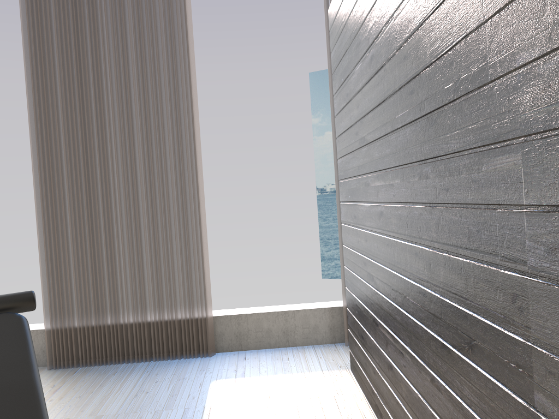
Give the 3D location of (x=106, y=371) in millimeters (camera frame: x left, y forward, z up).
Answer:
(1128, 3161, -1060)

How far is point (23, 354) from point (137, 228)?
164cm

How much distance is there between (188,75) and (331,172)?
102 ft

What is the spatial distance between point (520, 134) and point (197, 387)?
7.89ft

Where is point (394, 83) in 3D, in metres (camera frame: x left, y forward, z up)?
(-0.39, 1.64, 0.43)

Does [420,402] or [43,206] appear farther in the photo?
[43,206]

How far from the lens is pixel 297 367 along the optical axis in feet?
9.87

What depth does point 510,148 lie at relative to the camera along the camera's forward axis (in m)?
0.93

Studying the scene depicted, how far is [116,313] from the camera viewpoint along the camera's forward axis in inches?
130

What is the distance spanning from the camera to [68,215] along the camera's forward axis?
3280 millimetres

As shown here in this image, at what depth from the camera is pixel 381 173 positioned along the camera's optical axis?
1.89 m

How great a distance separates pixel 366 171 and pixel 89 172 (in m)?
2.00

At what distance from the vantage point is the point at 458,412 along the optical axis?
4.19 feet

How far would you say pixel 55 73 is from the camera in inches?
128

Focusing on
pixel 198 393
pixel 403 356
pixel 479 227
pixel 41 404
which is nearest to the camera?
pixel 479 227

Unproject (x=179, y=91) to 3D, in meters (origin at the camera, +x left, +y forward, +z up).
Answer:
(0.68, 3.28, 0.80)

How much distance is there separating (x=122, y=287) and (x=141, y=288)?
127mm

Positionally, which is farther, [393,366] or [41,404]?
[393,366]

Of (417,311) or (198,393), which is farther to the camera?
(198,393)

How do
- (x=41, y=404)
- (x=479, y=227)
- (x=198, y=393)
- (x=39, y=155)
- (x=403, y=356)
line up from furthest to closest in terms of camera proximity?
(x=39, y=155) > (x=198, y=393) > (x=403, y=356) > (x=41, y=404) > (x=479, y=227)

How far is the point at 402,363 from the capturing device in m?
1.78

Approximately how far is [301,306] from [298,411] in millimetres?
1172

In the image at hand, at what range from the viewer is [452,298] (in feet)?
4.14
